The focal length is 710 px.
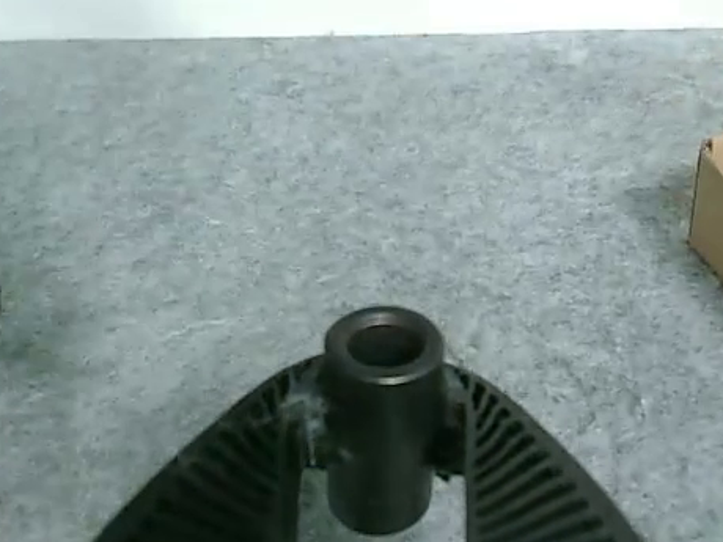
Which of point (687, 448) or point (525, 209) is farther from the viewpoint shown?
point (525, 209)

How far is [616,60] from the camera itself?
370mm

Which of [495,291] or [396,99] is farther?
[396,99]

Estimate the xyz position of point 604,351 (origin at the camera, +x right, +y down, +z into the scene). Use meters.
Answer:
(0.087, 0.029, 0.249)

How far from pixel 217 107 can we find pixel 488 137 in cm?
16.5

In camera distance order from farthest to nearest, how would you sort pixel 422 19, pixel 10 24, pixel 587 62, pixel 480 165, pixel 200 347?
pixel 10 24
pixel 422 19
pixel 587 62
pixel 480 165
pixel 200 347

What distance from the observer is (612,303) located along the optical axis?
26.4 centimetres

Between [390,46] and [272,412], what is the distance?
359 mm

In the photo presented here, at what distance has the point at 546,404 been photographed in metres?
0.239

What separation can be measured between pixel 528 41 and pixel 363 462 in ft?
1.131

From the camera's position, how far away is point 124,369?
287 millimetres

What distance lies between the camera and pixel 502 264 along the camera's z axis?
0.289 meters

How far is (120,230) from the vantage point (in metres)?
0.353

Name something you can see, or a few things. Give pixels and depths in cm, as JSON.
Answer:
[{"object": "black sleeve", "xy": [381, 417], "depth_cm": 10.5}]

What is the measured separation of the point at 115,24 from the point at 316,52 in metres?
0.152

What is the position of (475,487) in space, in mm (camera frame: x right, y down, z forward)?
(16, 29, 97)

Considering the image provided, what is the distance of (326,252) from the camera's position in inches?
12.39

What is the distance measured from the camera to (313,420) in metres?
0.109
